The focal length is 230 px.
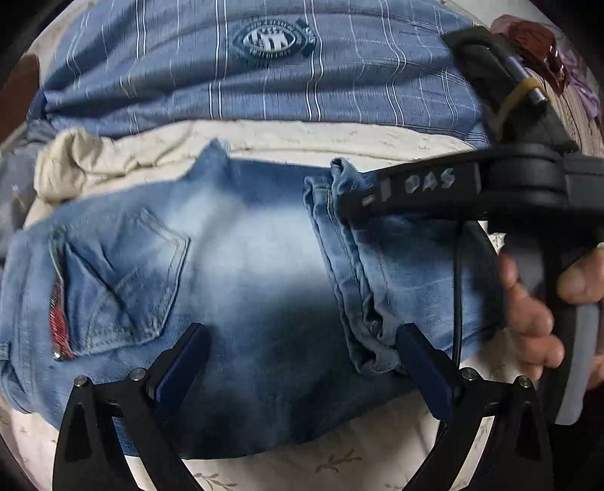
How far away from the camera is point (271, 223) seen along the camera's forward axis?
16.7 cm

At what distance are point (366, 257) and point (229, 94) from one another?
33.0 cm

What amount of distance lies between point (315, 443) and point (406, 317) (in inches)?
3.46

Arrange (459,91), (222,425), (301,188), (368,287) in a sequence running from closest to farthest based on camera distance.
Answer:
(222,425), (368,287), (301,188), (459,91)

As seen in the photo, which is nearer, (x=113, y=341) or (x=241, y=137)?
(x=113, y=341)

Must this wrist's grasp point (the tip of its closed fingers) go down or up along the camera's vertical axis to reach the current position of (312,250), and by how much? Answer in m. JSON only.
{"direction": "up", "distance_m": 0.041}

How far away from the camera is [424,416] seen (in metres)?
0.10

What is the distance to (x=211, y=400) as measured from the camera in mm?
88

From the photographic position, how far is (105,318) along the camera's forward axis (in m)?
0.09

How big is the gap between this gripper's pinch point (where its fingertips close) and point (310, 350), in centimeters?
2.1

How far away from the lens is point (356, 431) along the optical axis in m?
0.10

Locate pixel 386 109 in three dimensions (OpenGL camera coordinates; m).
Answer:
(0.151, 0.267, -0.328)

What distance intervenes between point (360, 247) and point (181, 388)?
0.415ft

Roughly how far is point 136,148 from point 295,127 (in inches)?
9.84

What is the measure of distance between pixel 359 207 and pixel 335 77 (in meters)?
0.31

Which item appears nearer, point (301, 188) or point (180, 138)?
point (301, 188)

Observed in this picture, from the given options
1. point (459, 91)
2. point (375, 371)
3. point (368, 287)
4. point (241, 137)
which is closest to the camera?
point (375, 371)

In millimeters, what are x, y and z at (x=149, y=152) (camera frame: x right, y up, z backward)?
(-221, 156, -258)

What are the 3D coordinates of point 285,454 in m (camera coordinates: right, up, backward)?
(-0.008, -0.099, -0.088)

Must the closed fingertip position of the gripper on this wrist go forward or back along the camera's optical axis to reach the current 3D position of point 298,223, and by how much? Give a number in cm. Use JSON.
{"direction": "forward", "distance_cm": 3.9}

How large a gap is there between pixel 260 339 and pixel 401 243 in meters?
0.11

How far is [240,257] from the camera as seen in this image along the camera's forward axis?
0.470 feet

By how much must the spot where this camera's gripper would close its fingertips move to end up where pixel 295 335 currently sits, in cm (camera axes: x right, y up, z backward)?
(-0.3, -0.5, 1.2)

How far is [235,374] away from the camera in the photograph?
100mm

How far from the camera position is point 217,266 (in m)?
0.13

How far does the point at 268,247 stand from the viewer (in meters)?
0.15

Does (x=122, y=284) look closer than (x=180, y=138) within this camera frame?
Yes
